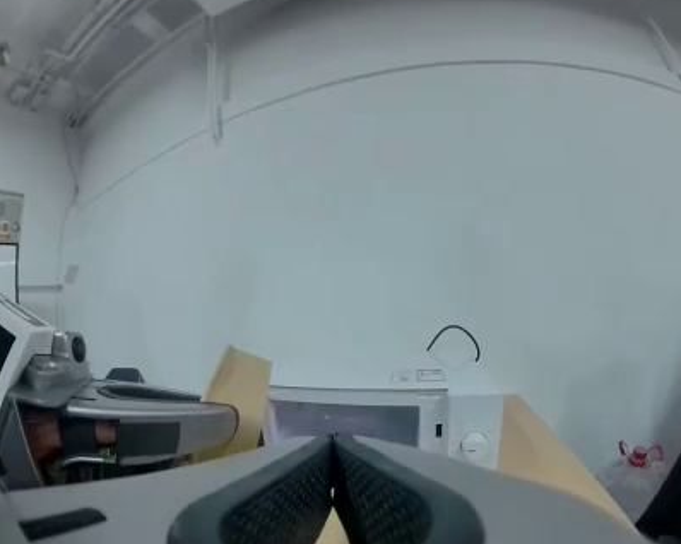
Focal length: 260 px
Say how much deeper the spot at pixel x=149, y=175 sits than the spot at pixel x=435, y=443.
0.938 meters
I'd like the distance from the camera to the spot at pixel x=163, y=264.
1.210 meters
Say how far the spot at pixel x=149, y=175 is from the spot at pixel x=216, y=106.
0.558 meters
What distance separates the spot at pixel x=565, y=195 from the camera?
0.780 meters
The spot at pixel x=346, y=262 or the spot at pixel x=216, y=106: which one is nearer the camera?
the spot at pixel x=346, y=262
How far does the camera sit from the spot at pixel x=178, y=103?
1.265 meters
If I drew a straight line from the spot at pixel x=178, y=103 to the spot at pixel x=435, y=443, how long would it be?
1.924 meters
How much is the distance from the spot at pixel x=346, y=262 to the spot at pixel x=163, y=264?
0.980 meters
